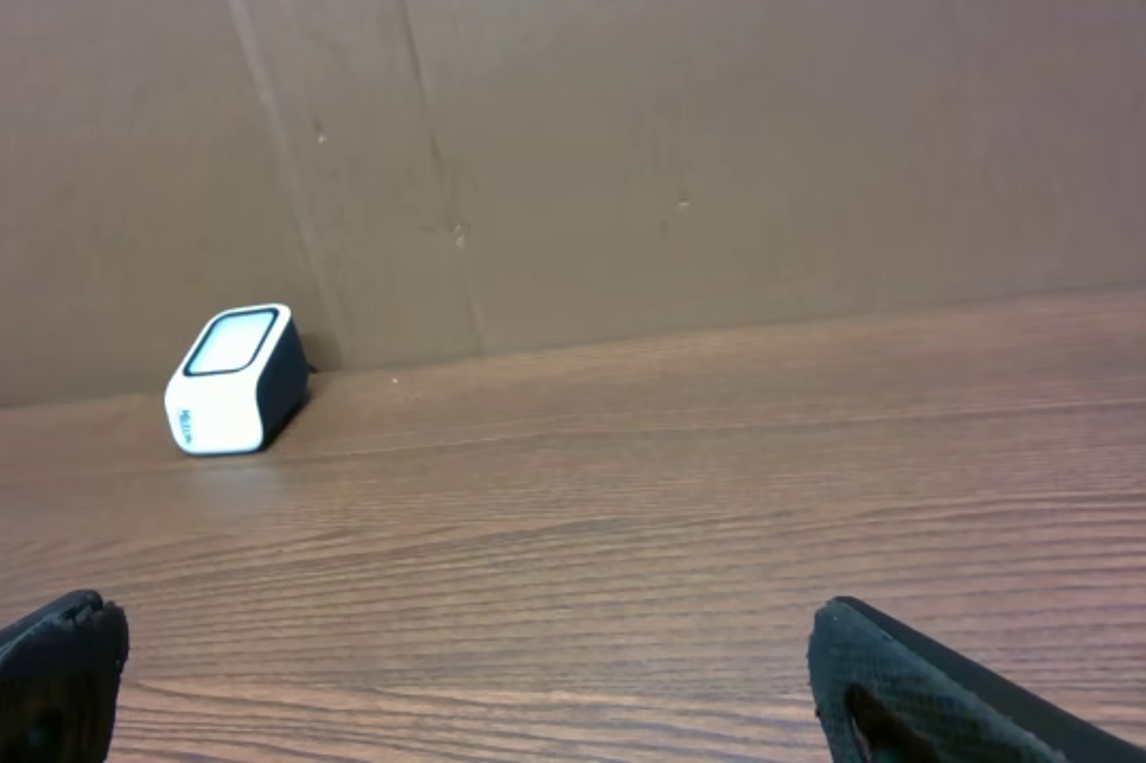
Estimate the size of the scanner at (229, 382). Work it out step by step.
True size: about 12.2 cm
Edge pixels: (164, 396), (307, 367)
Apparent size = sqrt((307 - 164)^2 + (396 - 367)^2) = 146 px
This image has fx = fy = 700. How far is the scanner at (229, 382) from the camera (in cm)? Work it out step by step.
Depth = focal length * true size / apparent size = 700 * 12.2 / 146 = 58.5 cm
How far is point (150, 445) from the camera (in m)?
0.633
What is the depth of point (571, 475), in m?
0.451
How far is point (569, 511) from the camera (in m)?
0.419
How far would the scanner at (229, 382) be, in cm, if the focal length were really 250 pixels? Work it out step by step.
Depth = focal length * true size / apparent size = 250 * 12.2 / 146 = 20.9 cm
